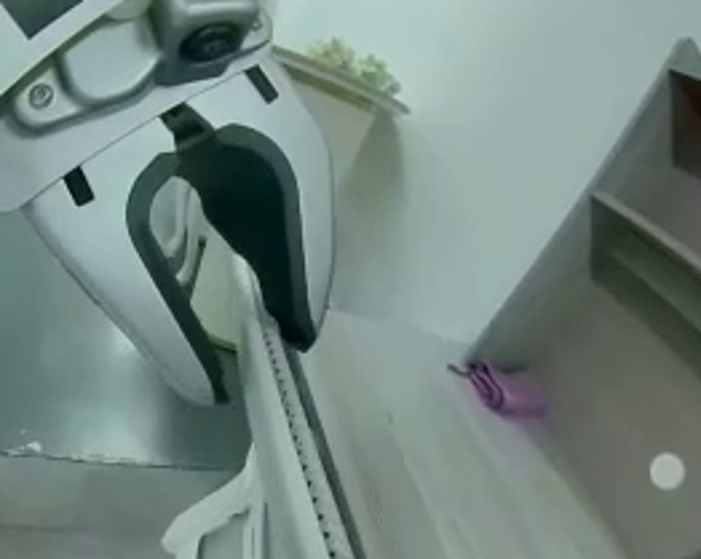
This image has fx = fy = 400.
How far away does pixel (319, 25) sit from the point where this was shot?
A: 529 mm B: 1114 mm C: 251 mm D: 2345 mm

D: 2345 mm

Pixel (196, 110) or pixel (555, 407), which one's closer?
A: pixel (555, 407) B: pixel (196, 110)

B: pixel (196, 110)

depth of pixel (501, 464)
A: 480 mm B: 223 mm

A: 480 mm

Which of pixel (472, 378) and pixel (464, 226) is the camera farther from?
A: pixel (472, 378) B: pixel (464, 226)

B: pixel (464, 226)

